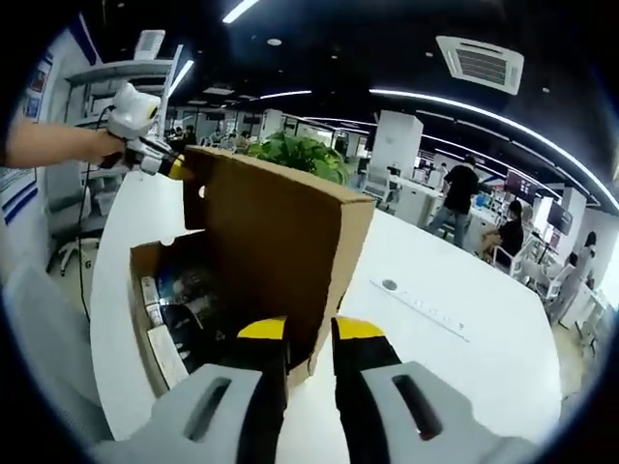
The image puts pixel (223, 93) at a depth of 482 cm.
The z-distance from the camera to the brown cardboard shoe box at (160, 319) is 21 cm.
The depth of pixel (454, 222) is 224 cm.
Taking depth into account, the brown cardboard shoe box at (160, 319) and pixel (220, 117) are 694 cm apart.
